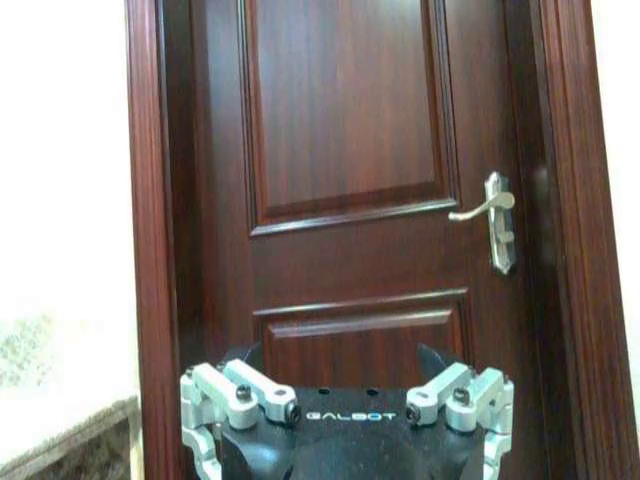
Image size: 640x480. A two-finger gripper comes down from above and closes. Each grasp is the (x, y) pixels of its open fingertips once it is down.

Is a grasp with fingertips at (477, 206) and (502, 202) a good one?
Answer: No

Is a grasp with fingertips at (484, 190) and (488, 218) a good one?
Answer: Yes

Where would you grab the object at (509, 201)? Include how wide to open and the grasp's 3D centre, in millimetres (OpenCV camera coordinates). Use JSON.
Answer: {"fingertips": [[483, 194], [487, 216]], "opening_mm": 33, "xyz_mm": [310, -55, 624]}

